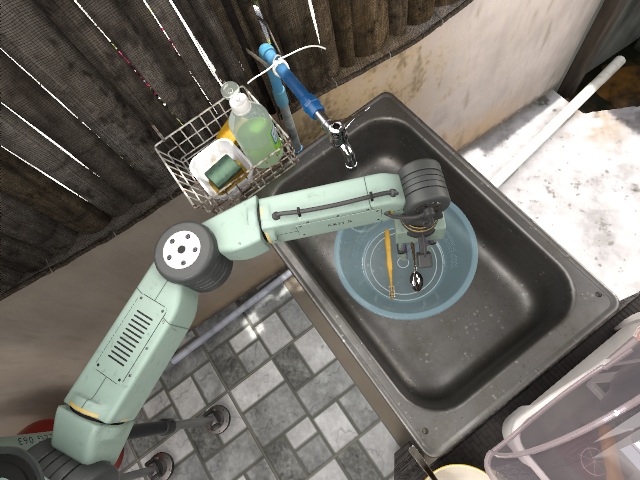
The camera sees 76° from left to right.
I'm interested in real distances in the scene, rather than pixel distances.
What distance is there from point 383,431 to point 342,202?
3.547ft

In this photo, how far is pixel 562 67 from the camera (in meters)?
1.629

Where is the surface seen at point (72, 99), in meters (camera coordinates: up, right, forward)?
(0.232, -0.409, 0.679)

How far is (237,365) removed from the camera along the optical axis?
1549 mm

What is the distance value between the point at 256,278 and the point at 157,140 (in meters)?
0.838

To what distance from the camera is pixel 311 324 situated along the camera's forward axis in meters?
1.558

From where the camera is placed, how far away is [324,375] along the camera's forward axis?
1483 mm

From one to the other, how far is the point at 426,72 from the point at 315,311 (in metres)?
0.912

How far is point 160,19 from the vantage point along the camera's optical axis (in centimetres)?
66.5

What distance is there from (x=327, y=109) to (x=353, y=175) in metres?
0.180

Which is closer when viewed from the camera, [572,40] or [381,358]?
[381,358]

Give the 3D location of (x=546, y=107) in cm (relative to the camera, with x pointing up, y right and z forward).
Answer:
(55.6, 95.0, 172.2)

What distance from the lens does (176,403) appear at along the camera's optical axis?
1536mm

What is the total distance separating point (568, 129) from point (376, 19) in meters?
1.166

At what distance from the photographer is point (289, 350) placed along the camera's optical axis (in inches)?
60.50

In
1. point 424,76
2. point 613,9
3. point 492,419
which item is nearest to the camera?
point 492,419

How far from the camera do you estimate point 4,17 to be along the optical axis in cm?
54.3

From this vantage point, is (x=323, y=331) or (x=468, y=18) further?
(x=323, y=331)

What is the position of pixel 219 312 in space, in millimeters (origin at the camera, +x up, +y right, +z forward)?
(-289, -401, 1638)

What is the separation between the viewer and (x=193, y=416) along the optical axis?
59.40 inches

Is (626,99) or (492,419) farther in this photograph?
(626,99)

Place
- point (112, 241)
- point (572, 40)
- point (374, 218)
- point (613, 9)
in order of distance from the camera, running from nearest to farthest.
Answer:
point (374, 218)
point (112, 241)
point (613, 9)
point (572, 40)

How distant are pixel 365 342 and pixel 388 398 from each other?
110mm
